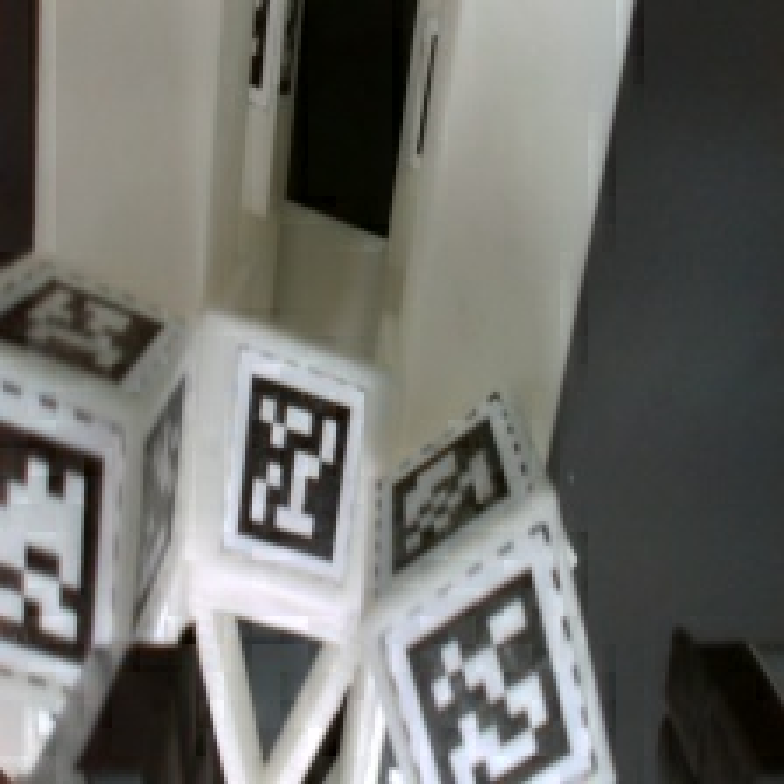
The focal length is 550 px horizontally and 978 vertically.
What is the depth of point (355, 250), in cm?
19.7
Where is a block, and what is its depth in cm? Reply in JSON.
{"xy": [484, 670], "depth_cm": 8.3}
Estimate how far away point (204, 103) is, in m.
0.096
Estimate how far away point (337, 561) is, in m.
0.114
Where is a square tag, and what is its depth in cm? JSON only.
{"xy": [299, 432], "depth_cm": 10.9}
